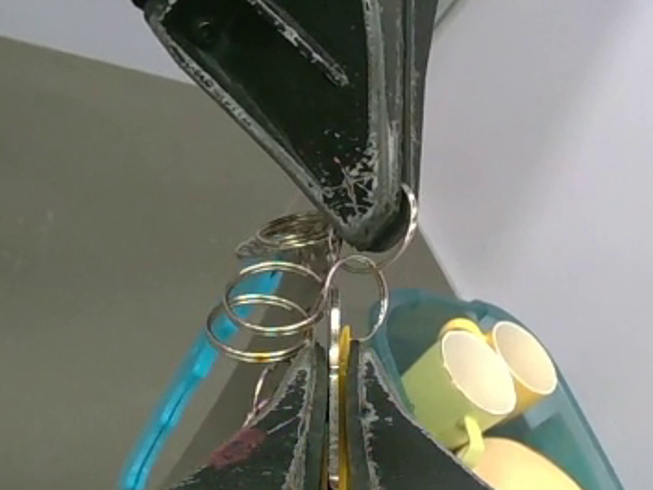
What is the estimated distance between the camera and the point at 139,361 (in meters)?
0.558

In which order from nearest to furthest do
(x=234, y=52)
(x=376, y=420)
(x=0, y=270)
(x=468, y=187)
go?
(x=376, y=420)
(x=234, y=52)
(x=0, y=270)
(x=468, y=187)

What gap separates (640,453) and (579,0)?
510mm

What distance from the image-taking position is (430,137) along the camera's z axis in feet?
3.227

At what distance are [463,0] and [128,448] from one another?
72.1 cm

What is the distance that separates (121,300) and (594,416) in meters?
0.516

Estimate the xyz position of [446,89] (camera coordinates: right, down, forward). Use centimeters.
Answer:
(16.1, -20.7, 96.8)

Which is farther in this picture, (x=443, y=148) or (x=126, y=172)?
(x=443, y=148)

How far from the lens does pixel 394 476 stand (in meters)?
0.087

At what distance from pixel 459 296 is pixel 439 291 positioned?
1.78 inches

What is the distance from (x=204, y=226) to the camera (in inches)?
27.83

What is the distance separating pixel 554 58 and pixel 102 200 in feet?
1.766

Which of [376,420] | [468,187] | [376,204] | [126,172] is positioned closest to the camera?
[376,420]

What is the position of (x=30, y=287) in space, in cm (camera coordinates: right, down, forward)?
(-22.0, 3.2, 54.8)

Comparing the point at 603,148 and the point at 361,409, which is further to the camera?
the point at 603,148

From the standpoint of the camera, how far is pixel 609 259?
0.778 m

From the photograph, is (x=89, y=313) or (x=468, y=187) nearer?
(x=89, y=313)

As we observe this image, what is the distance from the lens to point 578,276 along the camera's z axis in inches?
31.70

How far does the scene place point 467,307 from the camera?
2.334 ft

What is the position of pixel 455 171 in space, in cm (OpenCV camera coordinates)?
(17.0, -9.6, 94.6)

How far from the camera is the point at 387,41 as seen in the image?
16.4 cm

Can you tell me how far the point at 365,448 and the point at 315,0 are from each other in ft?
0.389

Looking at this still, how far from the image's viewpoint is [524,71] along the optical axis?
0.879 m
